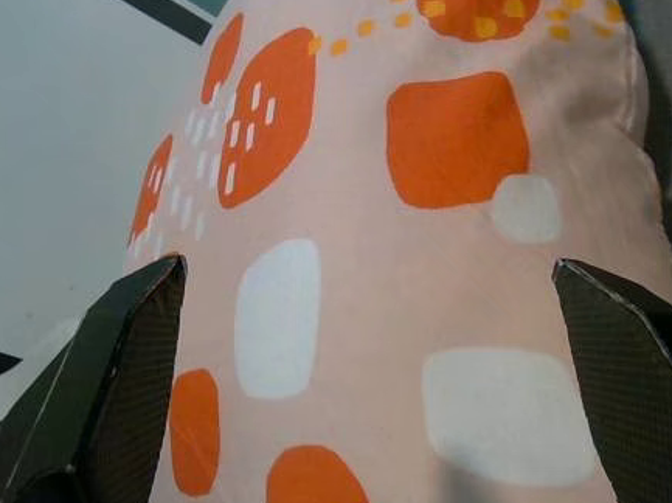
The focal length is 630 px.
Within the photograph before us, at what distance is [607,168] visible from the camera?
0.194m

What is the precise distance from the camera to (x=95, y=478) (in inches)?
2.86

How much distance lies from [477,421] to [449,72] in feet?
0.402

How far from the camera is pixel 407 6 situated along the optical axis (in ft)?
0.807

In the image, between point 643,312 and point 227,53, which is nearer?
point 643,312

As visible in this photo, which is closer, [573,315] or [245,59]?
[573,315]

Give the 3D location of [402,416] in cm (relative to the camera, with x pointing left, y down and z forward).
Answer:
(-1.8, 4.4, 17.5)

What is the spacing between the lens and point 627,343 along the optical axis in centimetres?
9.2

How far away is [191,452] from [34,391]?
17.4 cm

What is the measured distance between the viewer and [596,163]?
194mm

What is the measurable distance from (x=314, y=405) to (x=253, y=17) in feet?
0.714

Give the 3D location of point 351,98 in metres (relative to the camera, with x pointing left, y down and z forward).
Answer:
(-0.006, -0.059, 0.237)

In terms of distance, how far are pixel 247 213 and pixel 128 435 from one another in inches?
6.94

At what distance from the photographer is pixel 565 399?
0.157m

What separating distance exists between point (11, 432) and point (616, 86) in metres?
0.218

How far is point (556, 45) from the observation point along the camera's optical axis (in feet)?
0.728

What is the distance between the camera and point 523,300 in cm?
17.2

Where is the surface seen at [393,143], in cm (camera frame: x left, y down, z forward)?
(-2.0, -3.8, 21.5)

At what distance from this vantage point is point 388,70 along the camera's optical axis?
234 millimetres

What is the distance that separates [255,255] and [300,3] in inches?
5.19

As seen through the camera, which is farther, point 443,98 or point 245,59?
point 245,59

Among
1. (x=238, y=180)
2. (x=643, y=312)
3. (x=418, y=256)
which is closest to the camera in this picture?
(x=643, y=312)

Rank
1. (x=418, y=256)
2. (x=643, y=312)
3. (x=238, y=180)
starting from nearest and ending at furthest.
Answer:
(x=643, y=312) < (x=418, y=256) < (x=238, y=180)
